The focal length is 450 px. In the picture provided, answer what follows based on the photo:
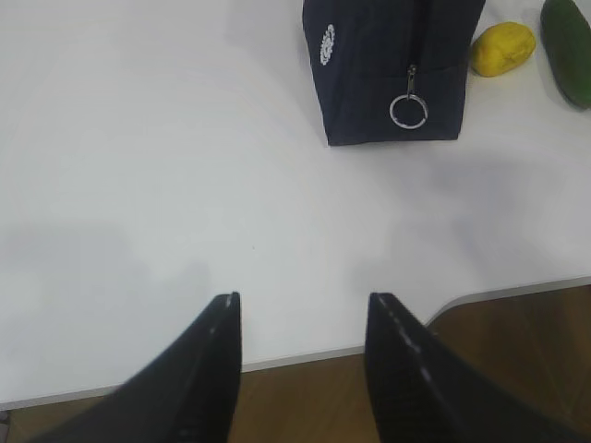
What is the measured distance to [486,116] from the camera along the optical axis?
43.3 centimetres

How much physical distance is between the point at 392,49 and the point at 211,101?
203mm

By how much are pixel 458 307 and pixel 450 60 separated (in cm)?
17.5

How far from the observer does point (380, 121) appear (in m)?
0.349

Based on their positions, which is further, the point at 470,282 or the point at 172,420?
the point at 470,282

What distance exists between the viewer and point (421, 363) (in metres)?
0.083

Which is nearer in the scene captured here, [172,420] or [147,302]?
[172,420]

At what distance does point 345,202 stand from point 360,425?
0.165 meters

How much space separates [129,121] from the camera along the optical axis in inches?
16.74

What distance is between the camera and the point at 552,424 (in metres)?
0.066

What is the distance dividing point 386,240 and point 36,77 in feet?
1.241

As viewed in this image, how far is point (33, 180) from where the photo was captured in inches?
15.17

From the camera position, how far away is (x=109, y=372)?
298 millimetres

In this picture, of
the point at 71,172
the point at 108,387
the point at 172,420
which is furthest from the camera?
the point at 71,172

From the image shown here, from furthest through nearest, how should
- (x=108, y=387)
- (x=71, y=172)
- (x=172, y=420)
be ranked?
(x=71, y=172), (x=108, y=387), (x=172, y=420)

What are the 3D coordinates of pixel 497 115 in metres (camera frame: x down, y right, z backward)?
(-0.088, 0.189, -0.434)

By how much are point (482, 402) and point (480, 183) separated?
1.120 feet

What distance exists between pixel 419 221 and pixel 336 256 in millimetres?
75

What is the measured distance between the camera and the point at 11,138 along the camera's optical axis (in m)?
0.411

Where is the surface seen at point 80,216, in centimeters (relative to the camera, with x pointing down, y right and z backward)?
(0.7, -17.4, -36.5)

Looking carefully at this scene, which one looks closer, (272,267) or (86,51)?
(272,267)

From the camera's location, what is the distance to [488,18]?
440 millimetres

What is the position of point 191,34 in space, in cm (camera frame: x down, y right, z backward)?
(-19.0, -11.7, -49.7)
